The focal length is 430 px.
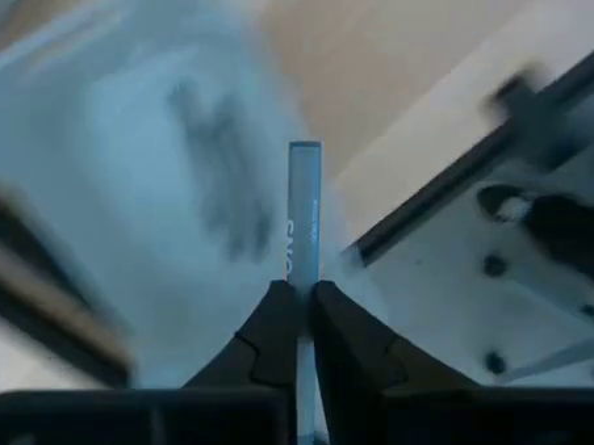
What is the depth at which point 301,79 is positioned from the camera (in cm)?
23.6

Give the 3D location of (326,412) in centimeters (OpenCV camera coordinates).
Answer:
(0.6, 3.9, 8.7)

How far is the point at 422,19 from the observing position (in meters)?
0.226

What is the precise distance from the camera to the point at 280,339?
7.3cm

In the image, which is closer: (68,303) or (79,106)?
(79,106)

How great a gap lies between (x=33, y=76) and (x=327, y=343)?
0.237 m

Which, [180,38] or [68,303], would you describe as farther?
[68,303]

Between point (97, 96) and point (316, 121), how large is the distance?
12.5 centimetres

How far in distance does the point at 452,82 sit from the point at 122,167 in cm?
19.7

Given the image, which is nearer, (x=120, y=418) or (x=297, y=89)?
(x=120, y=418)

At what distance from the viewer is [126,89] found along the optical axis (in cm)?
23.4

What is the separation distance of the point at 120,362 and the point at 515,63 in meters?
0.326

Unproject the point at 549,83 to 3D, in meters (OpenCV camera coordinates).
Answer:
(0.137, -0.076, 0.242)

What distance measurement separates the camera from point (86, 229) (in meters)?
0.269

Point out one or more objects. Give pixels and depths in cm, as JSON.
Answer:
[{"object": "slim grey stick", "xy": [304, 201], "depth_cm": 10.2}]

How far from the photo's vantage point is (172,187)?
0.260 metres

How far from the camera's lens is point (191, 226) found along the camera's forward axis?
10.68 inches

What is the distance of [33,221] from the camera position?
26.4 centimetres
